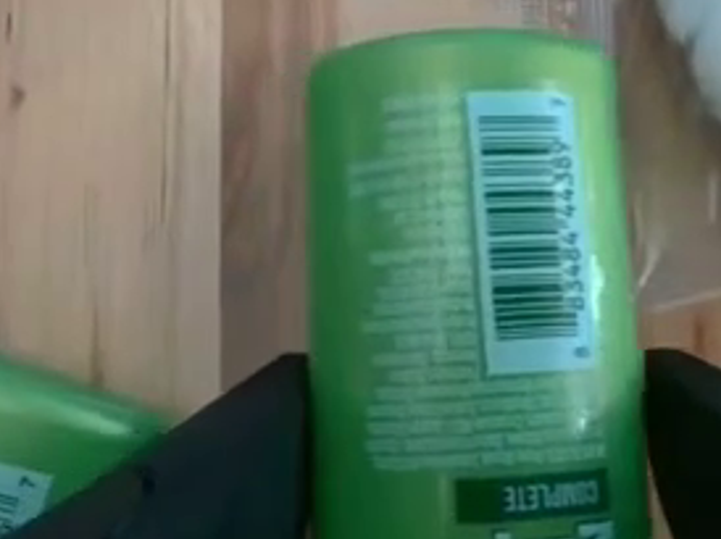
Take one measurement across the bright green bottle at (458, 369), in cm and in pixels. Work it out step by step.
True size ~ 3.6 cm
Edges: (312, 373), (643, 365)
Size in the image = sqrt((643 - 312)**2 + (373 - 365)**2) = 331 px
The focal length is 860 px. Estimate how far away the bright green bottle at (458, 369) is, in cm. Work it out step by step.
Depth = focal length * true size / size in the image = 860 * 3.6 / 331 = 9.4 cm
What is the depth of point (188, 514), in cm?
6.5
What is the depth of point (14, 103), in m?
0.12
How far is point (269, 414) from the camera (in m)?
0.09
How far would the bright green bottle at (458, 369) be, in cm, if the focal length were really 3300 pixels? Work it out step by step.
Depth = focal length * true size / size in the image = 3300 * 3.6 / 331 = 35.9 cm
